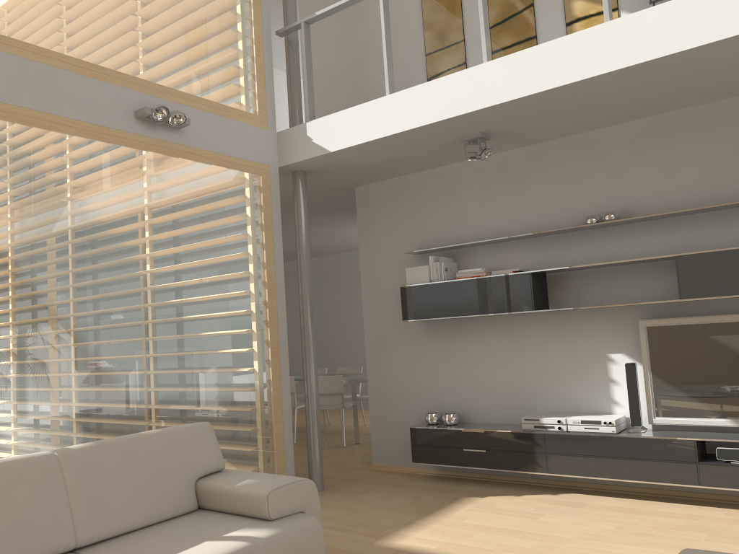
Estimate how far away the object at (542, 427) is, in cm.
486.5
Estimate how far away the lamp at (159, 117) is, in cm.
437.8
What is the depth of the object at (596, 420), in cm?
465.8
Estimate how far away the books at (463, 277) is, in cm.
525.5
